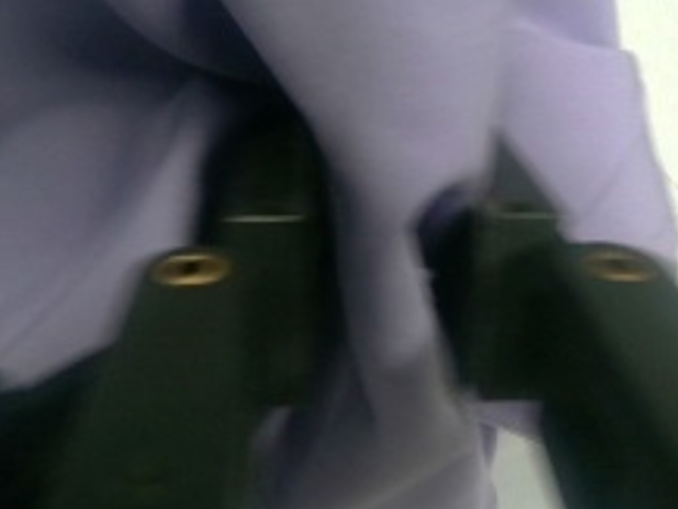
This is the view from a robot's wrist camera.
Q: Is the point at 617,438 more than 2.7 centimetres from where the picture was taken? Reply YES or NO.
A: YES.
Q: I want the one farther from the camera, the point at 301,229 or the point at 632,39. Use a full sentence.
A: In this photo, of the point at 301,229 and the point at 632,39, the more distant one is the point at 632,39.
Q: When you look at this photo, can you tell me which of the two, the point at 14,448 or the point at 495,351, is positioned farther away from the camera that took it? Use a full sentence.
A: Given the point at 14,448 and the point at 495,351, the farther one from the lens is the point at 495,351.
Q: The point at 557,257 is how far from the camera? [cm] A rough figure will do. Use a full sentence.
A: The distance between the lens and the point at 557,257 is 8 centimetres.
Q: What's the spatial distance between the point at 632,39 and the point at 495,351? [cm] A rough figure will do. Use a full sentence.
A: The point at 632,39 and the point at 495,351 sit about 19 centimetres from each other.
